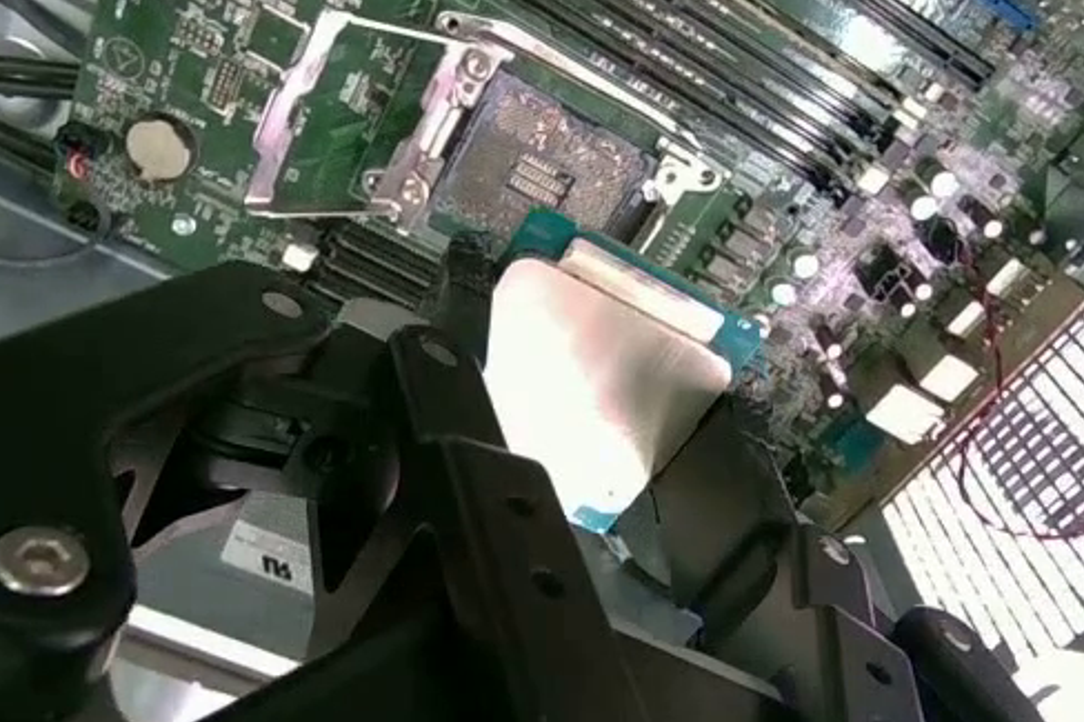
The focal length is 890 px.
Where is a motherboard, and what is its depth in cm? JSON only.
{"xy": [811, 98], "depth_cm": 27.2}
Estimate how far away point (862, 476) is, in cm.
33.5
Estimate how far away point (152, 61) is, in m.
0.272
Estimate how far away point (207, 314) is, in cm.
9.5
